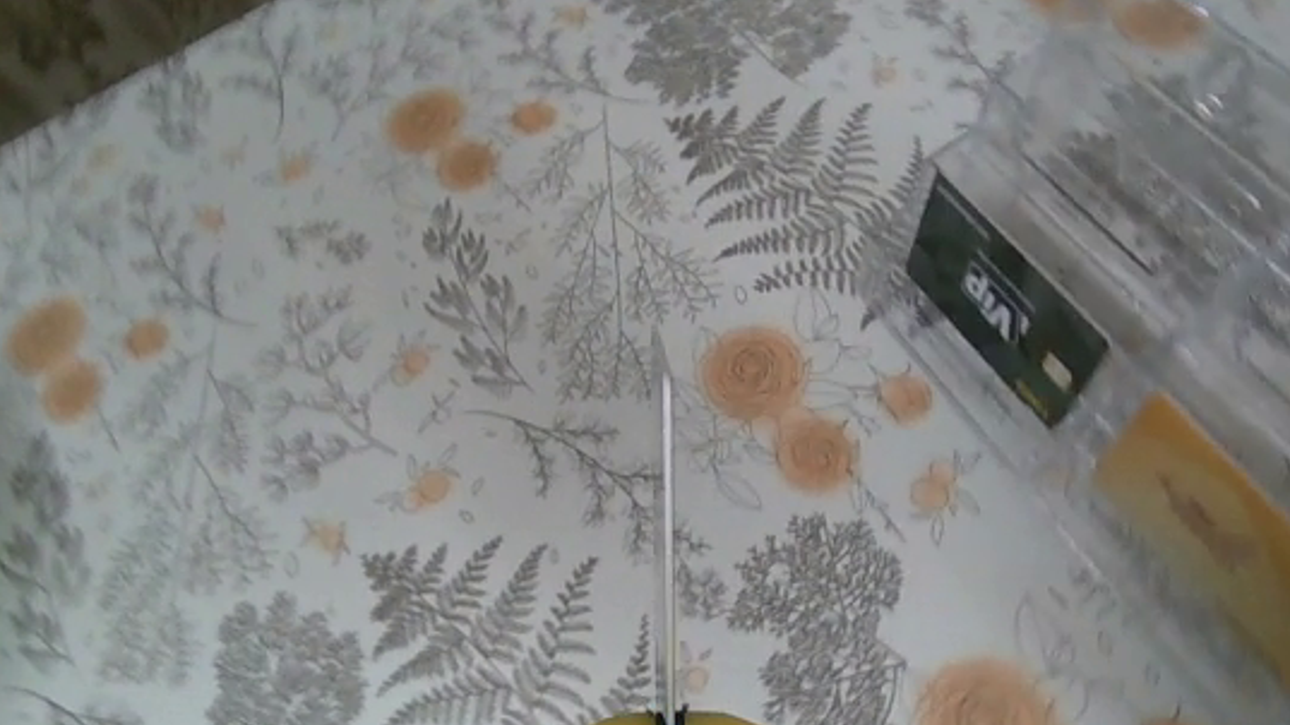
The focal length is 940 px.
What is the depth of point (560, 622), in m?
0.33
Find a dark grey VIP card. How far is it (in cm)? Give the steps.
Position in the image: (1017, 320)
Opposite edges: (920, 225), (1083, 388)
Size in the image = sqrt((1083 - 920)^2 + (388 - 225)^2) = 231 px
Real size ≈ 8.2 cm
Depth = focal length * real size / size in the image = 940 * 8.2 / 231 = 33.4 cm
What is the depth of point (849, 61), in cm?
42.1
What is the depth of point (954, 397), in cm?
33.9
